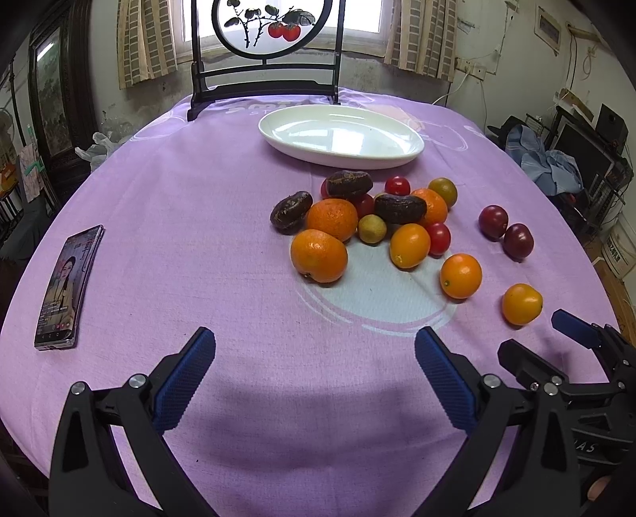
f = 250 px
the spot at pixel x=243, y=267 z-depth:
19.6cm
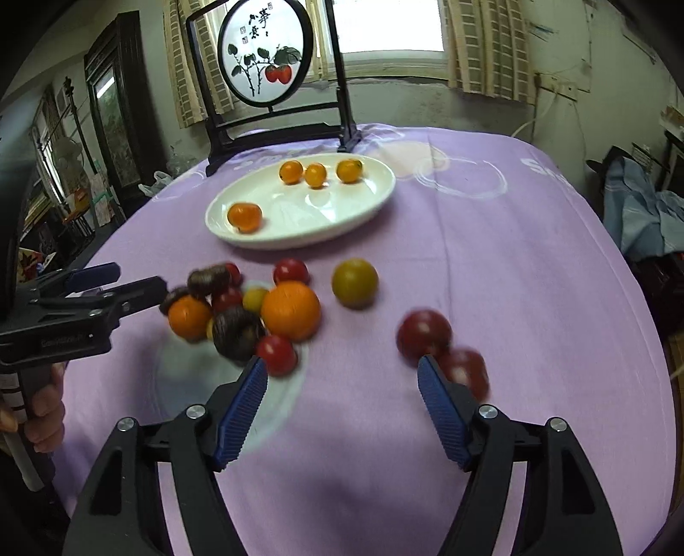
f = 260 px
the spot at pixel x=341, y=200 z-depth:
33.5cm
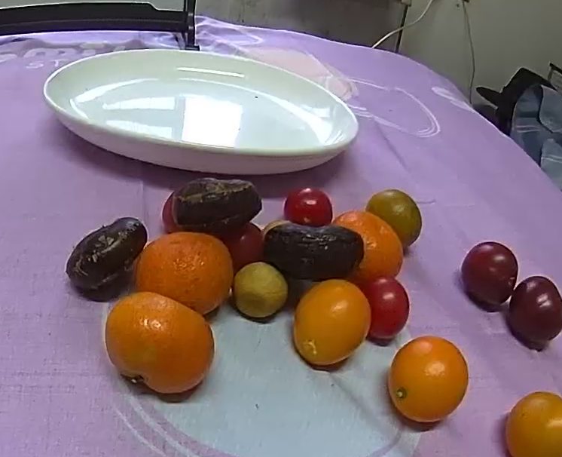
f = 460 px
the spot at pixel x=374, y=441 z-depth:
18.0cm
